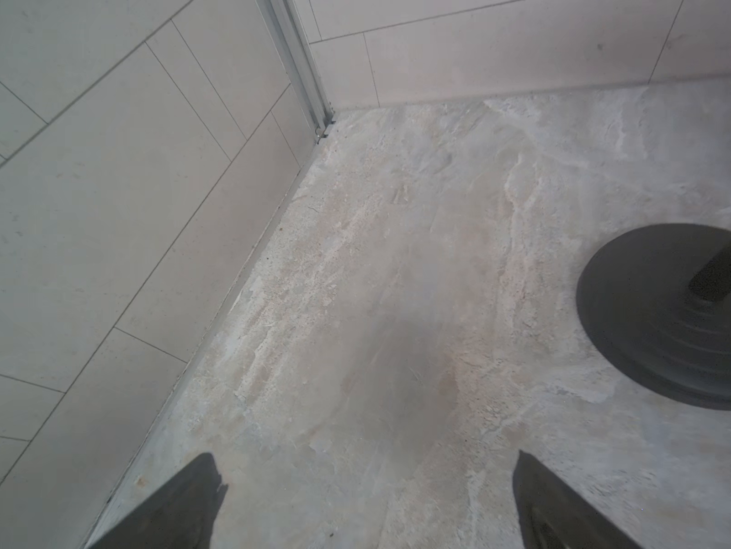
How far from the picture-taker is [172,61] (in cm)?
26.8

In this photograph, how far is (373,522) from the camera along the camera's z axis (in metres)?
0.181

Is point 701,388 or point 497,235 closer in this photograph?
point 701,388

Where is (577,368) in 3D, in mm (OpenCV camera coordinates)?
(137, 57, 194)

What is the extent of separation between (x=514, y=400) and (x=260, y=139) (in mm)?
341

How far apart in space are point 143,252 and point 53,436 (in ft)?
0.490

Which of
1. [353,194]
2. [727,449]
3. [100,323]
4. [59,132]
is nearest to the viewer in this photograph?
[727,449]

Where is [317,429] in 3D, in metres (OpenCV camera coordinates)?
(-0.035, 0.107, 0.222)

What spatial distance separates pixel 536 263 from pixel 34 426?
1.311 ft

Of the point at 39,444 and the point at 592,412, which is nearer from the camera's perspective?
the point at 592,412

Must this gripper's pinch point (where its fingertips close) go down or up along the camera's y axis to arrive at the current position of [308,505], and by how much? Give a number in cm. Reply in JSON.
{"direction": "down", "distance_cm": 8.8}

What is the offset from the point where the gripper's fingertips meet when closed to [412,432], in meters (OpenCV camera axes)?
(0.030, 0.045, 0.108)

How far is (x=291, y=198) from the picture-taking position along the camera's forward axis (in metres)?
0.385

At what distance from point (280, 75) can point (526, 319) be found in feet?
1.147

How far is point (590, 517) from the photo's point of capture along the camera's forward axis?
0.065 meters

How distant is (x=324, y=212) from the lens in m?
0.350

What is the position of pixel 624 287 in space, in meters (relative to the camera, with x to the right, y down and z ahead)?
(0.171, 0.008, 0.200)

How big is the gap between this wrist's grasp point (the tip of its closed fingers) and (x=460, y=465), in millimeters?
121

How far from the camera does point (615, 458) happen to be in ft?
0.542

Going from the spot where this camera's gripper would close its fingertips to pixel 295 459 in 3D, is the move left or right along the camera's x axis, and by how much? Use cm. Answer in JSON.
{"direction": "left", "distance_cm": 5.1}

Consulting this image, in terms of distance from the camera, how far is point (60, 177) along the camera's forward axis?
0.219 m

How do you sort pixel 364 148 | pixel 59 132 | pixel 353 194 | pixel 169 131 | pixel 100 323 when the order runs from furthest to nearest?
pixel 364 148 > pixel 353 194 > pixel 169 131 > pixel 100 323 > pixel 59 132

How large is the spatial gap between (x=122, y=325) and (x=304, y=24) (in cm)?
36.8

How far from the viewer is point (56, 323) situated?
9.03 inches

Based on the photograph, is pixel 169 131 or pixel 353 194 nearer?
pixel 169 131

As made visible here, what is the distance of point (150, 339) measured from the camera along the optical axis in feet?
0.938

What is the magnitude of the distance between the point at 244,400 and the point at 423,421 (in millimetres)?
149
